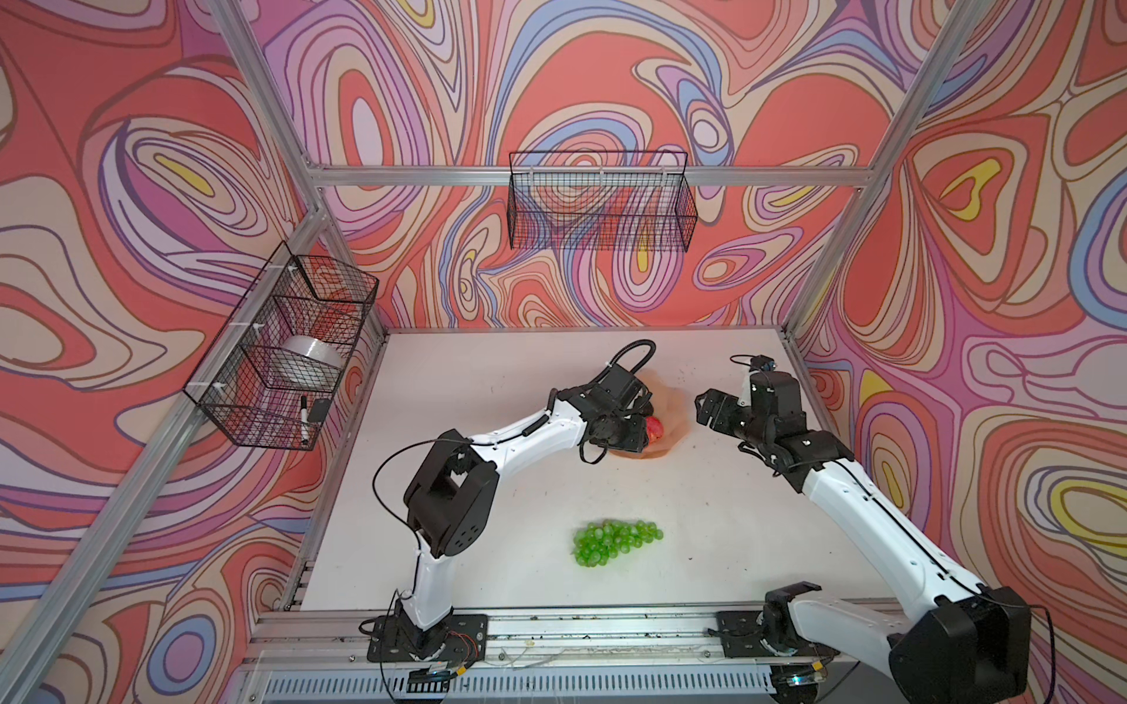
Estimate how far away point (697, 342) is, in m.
1.234
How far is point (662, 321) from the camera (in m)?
1.268
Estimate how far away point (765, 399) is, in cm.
62.7
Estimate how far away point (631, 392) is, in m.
0.725
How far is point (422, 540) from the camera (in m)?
0.536
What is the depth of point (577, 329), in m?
1.283
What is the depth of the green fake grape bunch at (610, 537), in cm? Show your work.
Edges: (574, 554), (647, 520)
True size ≈ 15.7 cm
Size in the image = √((647 - 574)² + (554 - 520)²) = 81 px
Focal length ≈ 430 px
Depth = focal length · true size / size in the image = 430 · 15.7 / 81 = 83.3 cm
